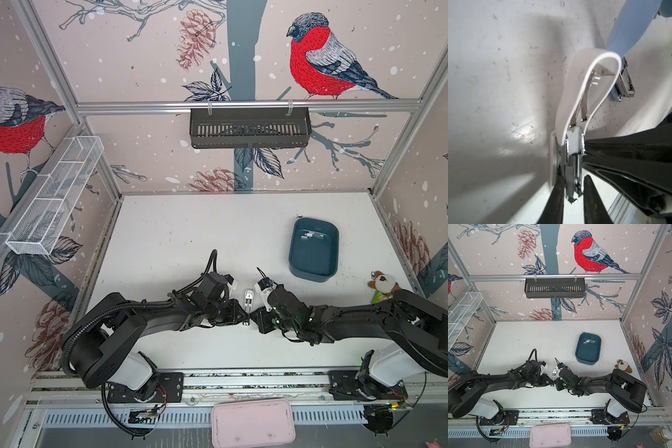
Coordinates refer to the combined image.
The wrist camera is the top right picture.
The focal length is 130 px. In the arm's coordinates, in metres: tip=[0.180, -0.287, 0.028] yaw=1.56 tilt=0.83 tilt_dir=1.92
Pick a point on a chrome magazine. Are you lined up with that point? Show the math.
Chrome magazine: at (572, 170)
Going straight down, the gripper lands at: (570, 181)
Offset right in the image ≈ 0.003 m
Offset up in the image ≈ 0.006 m
Image right, in the arm's axes = (cos(yaw), sin(yaw)) = (cos(1.56), sin(1.56)) = (0.011, 1.000)
Image up, in the arm's axes = (-sin(yaw), cos(yaw)) = (-1.000, 0.011)
Move = offset right · image right + offset up · image up = 0.003 · (0.011, 1.000) + 0.006 · (-1.000, 0.011) = (-0.006, 0.003) m
Goal = tip + move = (0.180, -0.287) + (-0.006, 0.003) = (0.174, -0.284) m
Length of the move = √((-0.006)² + 0.003²) = 0.007 m
Lined up (within 0.02 m)? 0.007 < 0.02, so yes
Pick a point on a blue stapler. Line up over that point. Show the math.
Blue stapler: at (625, 38)
Going straight down, the gripper lands at: (570, 181)
Offset right in the image ≈ 0.028 m
Offset up in the image ≈ 0.093 m
Image right, in the arm's axes = (cos(yaw), sin(yaw)) = (cos(1.56), sin(1.56)) = (0.011, 1.000)
Image up, in the arm's axes = (-sin(yaw), cos(yaw)) = (-1.000, 0.011)
Move = offset right · image right + offset up · image up = 0.028 · (0.011, 1.000) + 0.093 · (-1.000, 0.011) = (-0.093, 0.029) m
Goal = tip + move = (0.180, -0.287) + (-0.093, 0.029) = (0.087, -0.258) m
Length of the move = √((-0.093)² + 0.029²) = 0.097 m
Lined up already (within 0.02 m)? 0.097 ≥ 0.02, so no
